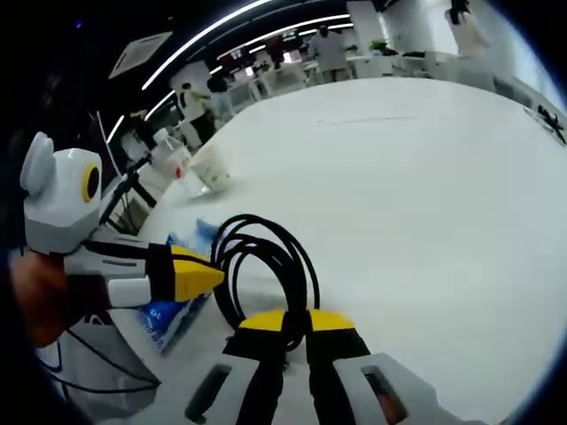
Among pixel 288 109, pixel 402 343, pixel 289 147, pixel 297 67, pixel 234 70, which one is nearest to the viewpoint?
pixel 402 343

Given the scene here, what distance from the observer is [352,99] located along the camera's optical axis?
0.493 m

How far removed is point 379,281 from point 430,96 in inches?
25.89

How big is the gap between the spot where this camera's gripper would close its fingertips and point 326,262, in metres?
0.071

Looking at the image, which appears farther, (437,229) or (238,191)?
(238,191)

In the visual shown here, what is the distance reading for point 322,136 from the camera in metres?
0.371

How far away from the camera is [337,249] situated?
0.650 ft

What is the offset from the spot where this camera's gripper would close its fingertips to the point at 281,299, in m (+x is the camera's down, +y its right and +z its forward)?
(0.026, -0.022, 0.055)

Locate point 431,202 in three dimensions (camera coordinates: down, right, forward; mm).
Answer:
(-23, 175, 187)

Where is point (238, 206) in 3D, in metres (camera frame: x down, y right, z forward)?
(-0.024, -0.089, 0.308)

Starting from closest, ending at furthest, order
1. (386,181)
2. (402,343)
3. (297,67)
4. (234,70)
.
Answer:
(402,343), (386,181), (297,67), (234,70)

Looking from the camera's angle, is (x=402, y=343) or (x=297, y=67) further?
(x=297, y=67)

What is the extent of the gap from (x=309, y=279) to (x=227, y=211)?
19.7cm

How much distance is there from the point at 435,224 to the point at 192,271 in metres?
0.241

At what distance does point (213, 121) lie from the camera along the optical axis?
2.915 metres

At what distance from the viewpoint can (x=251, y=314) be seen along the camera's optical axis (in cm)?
18.1

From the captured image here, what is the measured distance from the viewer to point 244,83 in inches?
83.81

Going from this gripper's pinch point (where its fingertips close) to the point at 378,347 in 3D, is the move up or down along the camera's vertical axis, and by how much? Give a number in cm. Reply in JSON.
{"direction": "down", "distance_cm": 5.3}

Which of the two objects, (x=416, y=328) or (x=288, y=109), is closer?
(x=416, y=328)

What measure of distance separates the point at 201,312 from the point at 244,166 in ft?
1.013

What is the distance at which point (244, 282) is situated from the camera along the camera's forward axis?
21.0cm

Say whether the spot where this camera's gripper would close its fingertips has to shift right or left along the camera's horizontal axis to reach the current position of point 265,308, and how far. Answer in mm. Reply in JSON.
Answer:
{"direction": "left", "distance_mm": 39}

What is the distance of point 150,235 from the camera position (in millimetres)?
383

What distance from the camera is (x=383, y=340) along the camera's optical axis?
0.405ft

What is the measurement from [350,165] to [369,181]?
0.173 ft

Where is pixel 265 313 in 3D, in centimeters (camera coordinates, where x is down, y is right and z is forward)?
(5.1, -1.5, 9.4)

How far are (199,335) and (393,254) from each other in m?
0.242
